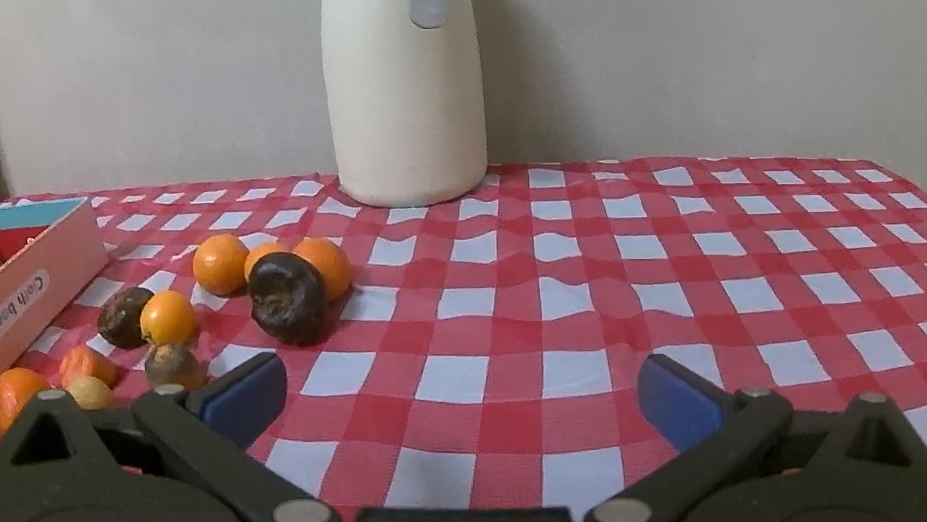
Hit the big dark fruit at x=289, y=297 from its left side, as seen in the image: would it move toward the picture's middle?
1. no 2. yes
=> 2
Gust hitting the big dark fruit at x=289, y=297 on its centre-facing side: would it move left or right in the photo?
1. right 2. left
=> 2
